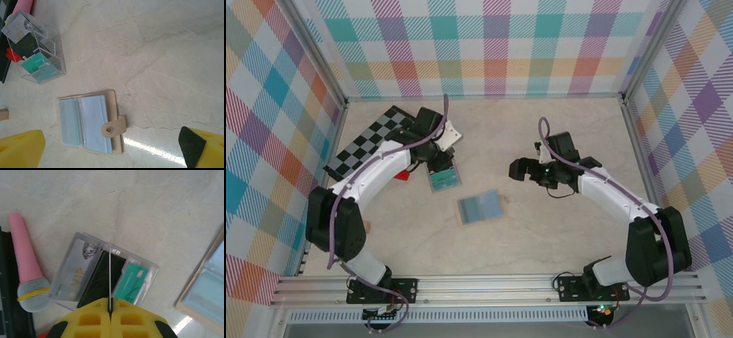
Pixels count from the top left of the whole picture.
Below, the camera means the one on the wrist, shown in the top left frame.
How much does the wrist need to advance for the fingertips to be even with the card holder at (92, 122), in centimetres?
Depth-wise, along the approach, the card holder at (92, 122) lies in front of the fingers by 11.6 centimetres.

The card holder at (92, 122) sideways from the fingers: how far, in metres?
Centering the tool tip on the card holder at (92, 122) calls for a sideways translation of 0.032 metres to the left.

